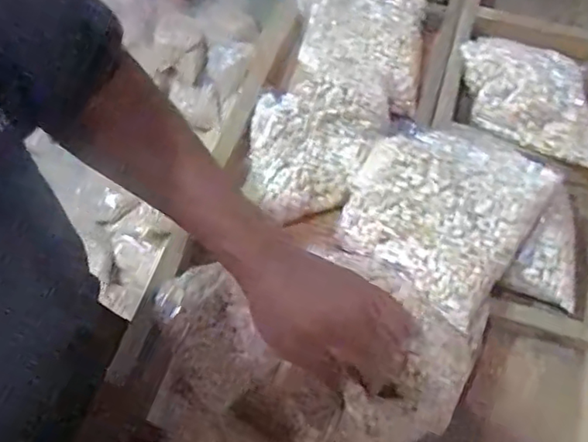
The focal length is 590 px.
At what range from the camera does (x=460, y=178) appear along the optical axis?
0.591 metres

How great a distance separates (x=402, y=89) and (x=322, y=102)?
118 millimetres

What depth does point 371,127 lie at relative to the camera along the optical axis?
25.03 inches

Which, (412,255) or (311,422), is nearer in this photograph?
(311,422)

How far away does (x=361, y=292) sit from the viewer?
456 mm

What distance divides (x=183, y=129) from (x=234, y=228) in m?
0.084

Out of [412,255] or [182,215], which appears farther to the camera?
[412,255]

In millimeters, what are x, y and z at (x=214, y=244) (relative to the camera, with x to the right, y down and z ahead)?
(-59, 18, 441)

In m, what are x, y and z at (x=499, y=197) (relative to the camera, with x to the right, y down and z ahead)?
(0.198, -0.023, 0.574)

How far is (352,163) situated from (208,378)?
27.8 cm

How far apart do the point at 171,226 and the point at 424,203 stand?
80.6 centimetres

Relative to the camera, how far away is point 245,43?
158.3 cm

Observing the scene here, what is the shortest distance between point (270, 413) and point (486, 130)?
39.3 centimetres

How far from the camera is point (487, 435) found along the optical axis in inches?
21.32

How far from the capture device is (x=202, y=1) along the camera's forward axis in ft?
5.547

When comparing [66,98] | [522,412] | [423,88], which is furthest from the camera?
[423,88]

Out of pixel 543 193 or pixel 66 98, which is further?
pixel 543 193

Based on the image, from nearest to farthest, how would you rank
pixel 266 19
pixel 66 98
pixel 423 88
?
pixel 66 98
pixel 423 88
pixel 266 19

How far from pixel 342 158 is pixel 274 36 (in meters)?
1.100

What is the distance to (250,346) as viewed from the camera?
503 millimetres

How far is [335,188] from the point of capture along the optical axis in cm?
63.7

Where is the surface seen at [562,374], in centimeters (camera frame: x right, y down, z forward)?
(24.6, 14.1, 54.7)

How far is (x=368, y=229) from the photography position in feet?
1.917
